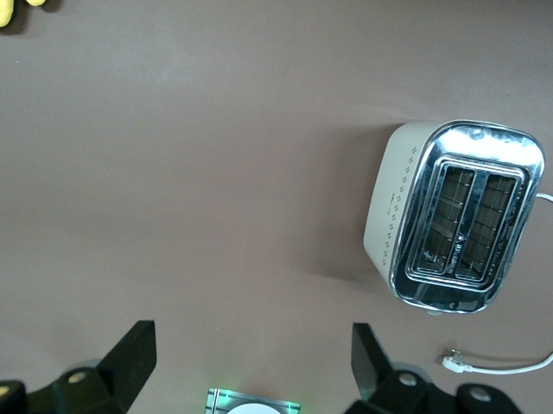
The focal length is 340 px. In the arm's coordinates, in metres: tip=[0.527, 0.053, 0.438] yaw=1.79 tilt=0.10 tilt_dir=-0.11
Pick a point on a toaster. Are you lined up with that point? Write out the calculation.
Toaster: pixel (455, 187)
Where the gripper would land: (277, 190)
Error right in the picture: about 0.240 m
Error up in the picture: about 0.024 m
Picture right, in the arm's axes = (cos(yaw), sin(yaw)) = (cos(1.79), sin(1.79)) = (-0.217, 0.976)
Picture up, in the arm's axes = (-sin(yaw), cos(yaw)) = (-0.976, -0.217)
Move = error right * picture right + error up * picture up = 0.240 * (-0.217, 0.976) + 0.024 * (-0.976, -0.217) = (-0.076, 0.229) m
Target = tip + move = (0.527, 0.053) + (-0.076, 0.229) = (0.451, 0.282) m
Length of the move = sqrt((-0.076)^2 + 0.229^2) = 0.241 m
Lined up (within 0.02 m)? 0.241 >= 0.02, so no
